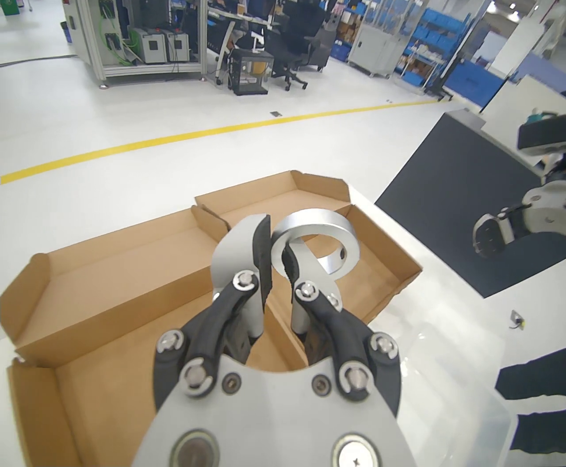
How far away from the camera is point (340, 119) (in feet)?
9.534

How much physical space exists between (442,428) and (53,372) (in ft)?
1.988

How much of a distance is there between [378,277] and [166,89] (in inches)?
114.21

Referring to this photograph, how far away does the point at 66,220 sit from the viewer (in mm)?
1171

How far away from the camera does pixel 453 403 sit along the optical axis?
346 mm

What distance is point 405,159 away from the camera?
8.817 ft

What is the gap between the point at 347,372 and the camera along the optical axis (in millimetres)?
61

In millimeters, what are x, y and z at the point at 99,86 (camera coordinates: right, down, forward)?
(-1836, -1554, 2034)

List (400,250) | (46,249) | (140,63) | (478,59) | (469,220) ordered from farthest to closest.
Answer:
(478,59), (140,63), (46,249), (469,220), (400,250)

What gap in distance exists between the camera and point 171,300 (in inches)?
13.31

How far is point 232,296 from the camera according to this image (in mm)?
86

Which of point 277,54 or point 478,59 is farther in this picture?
point 478,59

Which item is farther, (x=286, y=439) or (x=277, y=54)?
(x=277, y=54)

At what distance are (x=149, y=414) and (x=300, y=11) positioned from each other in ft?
13.351

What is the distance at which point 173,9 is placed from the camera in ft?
7.944

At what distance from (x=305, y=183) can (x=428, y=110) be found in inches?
221.70

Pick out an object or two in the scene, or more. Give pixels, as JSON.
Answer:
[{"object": "metal ring", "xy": [317, 216]}]

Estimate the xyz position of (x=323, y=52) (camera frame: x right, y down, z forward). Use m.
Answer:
(0.837, -3.235, 3.557)
